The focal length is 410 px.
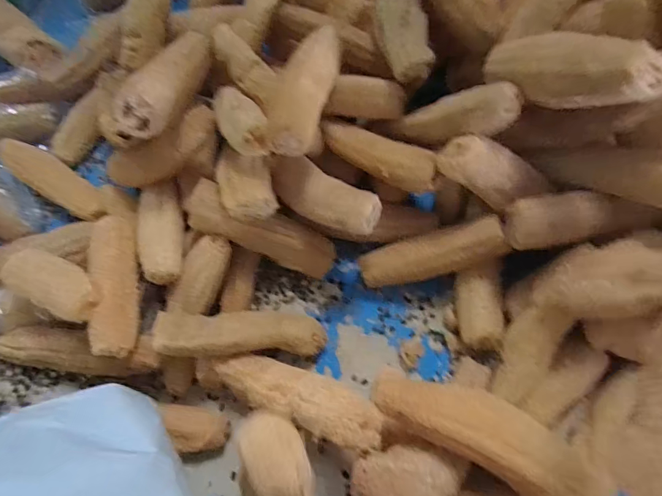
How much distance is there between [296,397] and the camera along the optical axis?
1.668 ft

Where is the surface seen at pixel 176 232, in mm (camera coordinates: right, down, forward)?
(-235, -24, 622)

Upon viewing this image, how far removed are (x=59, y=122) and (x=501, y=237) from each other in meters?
0.830

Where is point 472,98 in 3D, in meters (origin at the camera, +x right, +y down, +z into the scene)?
(0.178, -0.189, 0.512)

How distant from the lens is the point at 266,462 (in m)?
0.336

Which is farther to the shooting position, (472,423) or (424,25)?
(424,25)

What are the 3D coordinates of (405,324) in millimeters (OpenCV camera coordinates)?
(119, 123, 652)

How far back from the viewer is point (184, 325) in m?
0.548

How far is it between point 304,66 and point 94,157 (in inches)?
20.39

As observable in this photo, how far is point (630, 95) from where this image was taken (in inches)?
15.66

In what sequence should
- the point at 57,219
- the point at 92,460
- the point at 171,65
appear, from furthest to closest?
the point at 57,219, the point at 171,65, the point at 92,460

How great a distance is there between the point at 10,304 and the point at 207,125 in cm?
41.6

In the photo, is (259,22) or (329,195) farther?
(259,22)

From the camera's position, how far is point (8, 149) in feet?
2.448

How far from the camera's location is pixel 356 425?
0.448 m

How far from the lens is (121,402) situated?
1.553ft

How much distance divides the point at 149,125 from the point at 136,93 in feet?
0.138

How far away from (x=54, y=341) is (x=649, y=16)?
88.5 cm

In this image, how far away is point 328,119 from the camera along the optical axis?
0.648 metres

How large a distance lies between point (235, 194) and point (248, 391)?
27.1cm

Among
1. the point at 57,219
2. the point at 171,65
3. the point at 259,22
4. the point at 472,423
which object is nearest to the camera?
the point at 472,423

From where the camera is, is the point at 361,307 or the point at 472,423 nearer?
the point at 472,423

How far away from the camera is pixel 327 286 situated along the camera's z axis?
26.61 inches
